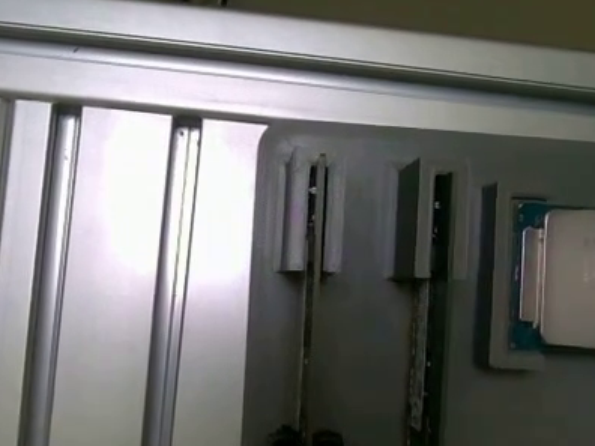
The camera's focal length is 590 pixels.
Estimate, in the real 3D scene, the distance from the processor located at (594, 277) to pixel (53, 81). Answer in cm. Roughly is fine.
About 18 cm
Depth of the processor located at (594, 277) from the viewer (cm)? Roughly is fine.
About 18 cm
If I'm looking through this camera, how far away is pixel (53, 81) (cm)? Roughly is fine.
About 19 cm
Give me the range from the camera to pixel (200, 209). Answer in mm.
About 192 mm
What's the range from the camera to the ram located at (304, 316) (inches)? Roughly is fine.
About 7 in
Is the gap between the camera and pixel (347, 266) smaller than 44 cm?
Yes
